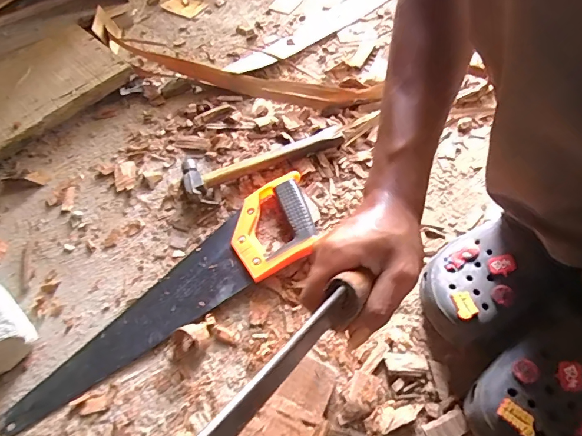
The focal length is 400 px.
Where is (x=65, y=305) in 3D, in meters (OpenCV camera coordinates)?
(-0.283, 0.109, 0.498)

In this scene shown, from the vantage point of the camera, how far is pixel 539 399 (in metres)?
0.39

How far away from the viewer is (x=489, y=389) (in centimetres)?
40.3

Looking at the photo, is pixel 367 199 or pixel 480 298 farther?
pixel 480 298

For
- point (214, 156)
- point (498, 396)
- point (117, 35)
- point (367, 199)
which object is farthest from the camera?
point (117, 35)

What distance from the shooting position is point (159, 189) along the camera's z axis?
594mm

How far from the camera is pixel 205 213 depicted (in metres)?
0.56

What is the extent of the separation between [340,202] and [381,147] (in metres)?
0.21

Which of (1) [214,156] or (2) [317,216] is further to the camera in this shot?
(1) [214,156]

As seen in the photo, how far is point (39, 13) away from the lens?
76.7cm

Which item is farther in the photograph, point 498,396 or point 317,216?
point 317,216

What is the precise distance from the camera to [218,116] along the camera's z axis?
657 millimetres

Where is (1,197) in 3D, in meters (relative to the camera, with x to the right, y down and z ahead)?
(-0.440, -0.031, 0.590)

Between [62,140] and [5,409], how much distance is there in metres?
0.41

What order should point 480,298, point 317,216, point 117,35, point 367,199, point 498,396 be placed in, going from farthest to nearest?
point 117,35 → point 317,216 → point 480,298 → point 498,396 → point 367,199

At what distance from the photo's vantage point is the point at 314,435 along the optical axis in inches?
14.52

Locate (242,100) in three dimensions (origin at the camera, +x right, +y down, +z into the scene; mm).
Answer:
(-86, -209, 693)

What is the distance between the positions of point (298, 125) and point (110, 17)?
0.49 m

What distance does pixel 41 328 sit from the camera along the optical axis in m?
0.48

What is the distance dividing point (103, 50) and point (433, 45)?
59.9 cm

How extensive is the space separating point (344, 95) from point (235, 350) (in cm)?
43.5

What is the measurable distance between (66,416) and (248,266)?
0.25 m

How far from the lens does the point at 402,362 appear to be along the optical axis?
1.474 feet
